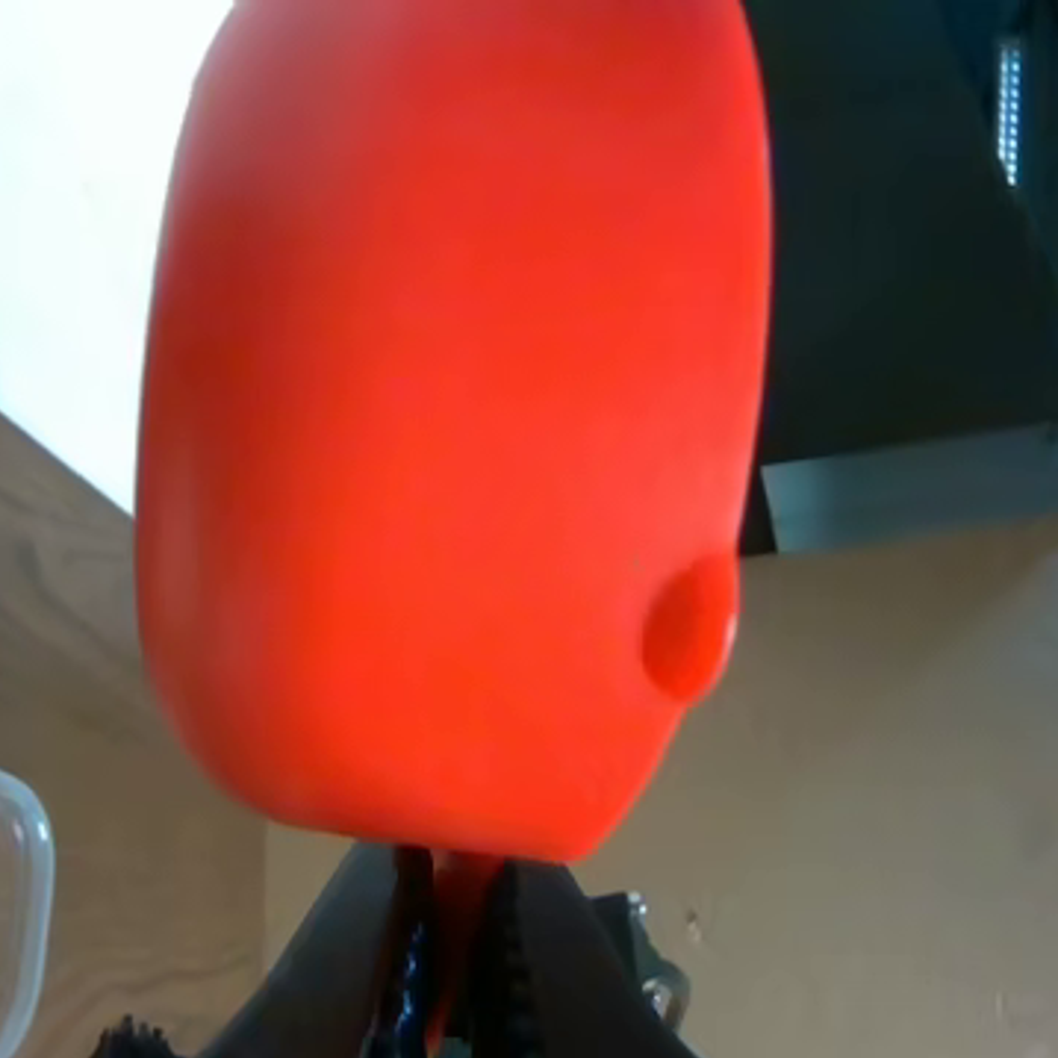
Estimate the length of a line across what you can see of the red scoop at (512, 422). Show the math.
Physical size ~ 5.1 cm
Edge pixels: (146, 396), (751, 439)
Size in the image = sqrt((751 - 146)**2 + (439 - 396)**2) = 607 px
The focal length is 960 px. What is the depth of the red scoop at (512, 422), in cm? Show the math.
Distance from the camera = focal length * physical size / size in the image = 960 * 5.1 / 607 = 8.1 cm
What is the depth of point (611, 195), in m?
0.07
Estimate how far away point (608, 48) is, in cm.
7.4
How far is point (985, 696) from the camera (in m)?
0.73
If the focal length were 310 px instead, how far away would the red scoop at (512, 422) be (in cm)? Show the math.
Distance from the camera = focal length * physical size / size in the image = 310 * 5.1 / 607 = 2.6 cm
